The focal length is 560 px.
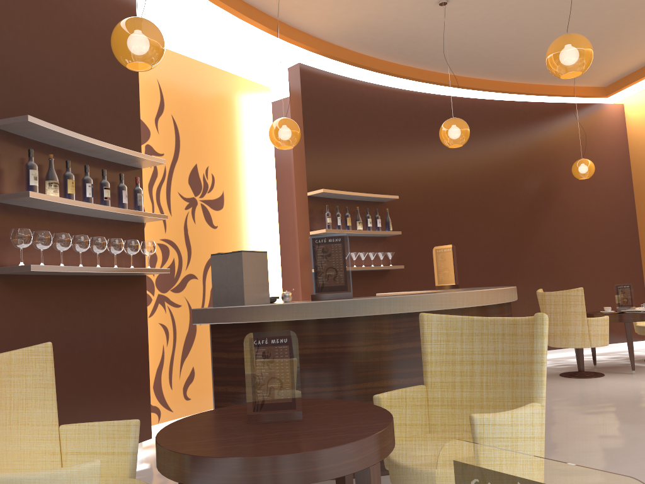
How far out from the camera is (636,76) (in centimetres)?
797

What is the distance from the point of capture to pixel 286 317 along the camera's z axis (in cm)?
323

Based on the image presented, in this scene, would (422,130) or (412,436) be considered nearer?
(412,436)

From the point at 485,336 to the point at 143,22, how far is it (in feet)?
8.11

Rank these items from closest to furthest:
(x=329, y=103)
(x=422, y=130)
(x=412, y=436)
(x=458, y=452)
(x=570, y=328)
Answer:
(x=458, y=452) → (x=412, y=436) → (x=570, y=328) → (x=329, y=103) → (x=422, y=130)

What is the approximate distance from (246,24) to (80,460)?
4.56m

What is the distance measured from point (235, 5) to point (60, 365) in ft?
11.8

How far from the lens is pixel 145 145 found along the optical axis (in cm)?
554

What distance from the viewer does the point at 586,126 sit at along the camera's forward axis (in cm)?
864

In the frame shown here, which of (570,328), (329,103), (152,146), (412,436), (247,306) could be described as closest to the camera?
(412,436)

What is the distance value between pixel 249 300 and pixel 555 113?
22.5 feet

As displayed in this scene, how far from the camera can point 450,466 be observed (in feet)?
1.66

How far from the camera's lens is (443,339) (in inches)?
107

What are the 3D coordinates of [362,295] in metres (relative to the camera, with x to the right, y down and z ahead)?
(0.48, 0.65, 6.74)

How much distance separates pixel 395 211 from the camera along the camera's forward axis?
23.7 feet

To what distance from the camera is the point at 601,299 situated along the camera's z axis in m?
8.38

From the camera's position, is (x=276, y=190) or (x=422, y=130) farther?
(x=422, y=130)

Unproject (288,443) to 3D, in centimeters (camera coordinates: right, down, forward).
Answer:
(-11, 64, 179)

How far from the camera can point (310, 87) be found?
6532 millimetres

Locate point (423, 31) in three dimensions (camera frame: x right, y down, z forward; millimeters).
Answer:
(1143, -2375, 6316)

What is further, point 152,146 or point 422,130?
point 422,130

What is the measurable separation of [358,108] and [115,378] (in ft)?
14.6

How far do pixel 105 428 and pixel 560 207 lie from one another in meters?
7.64
